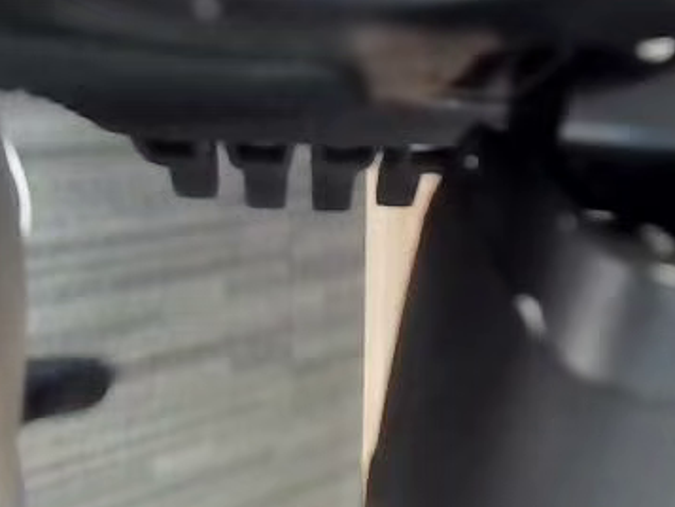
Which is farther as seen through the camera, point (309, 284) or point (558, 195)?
point (309, 284)

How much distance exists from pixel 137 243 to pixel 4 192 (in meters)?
0.52

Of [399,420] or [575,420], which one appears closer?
[575,420]

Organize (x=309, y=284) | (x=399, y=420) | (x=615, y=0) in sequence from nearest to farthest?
(x=615, y=0), (x=399, y=420), (x=309, y=284)

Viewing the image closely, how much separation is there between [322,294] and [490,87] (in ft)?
2.36

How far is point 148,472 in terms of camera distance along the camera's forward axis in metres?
0.71

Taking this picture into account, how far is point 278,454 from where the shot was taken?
0.82m

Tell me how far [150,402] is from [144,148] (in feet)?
2.15

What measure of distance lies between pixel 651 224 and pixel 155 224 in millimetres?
611

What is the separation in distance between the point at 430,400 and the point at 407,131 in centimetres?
3.0

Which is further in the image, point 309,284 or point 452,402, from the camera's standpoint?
point 309,284

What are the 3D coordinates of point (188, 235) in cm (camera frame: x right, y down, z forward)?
(-17.2, -2.0, 64.0)

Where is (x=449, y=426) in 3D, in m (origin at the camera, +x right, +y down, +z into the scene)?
(0.011, 0.017, 0.057)

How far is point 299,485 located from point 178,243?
0.44 m

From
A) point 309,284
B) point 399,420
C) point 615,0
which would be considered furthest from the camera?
point 309,284

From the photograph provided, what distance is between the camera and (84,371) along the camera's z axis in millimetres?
627

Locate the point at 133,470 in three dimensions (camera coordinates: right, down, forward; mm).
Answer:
(-255, 270, 700)

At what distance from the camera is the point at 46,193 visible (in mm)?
547

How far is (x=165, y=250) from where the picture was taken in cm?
63.2

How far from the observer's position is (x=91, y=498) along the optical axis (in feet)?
2.24

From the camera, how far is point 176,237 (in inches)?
24.95

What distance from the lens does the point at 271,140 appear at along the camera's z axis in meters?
0.07

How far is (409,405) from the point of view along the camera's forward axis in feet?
0.21
